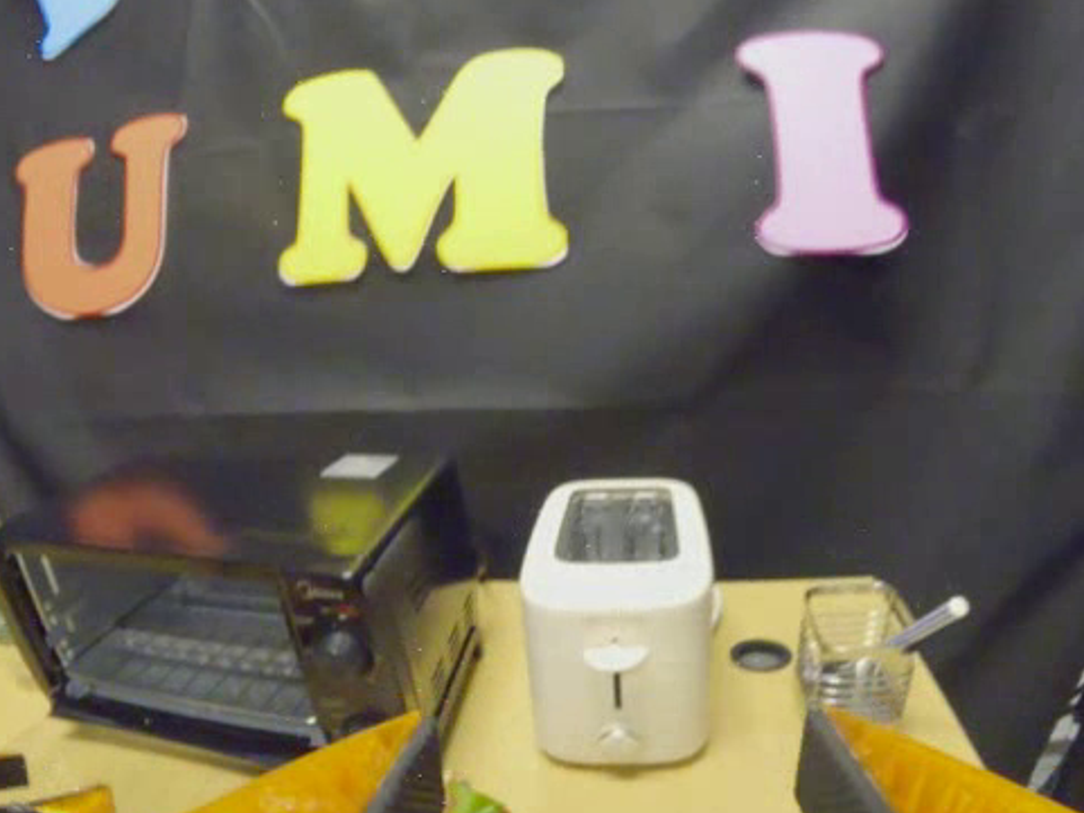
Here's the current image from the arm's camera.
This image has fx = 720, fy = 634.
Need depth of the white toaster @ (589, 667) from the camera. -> roughly 17.2 inches
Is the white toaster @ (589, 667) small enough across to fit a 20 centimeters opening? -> yes
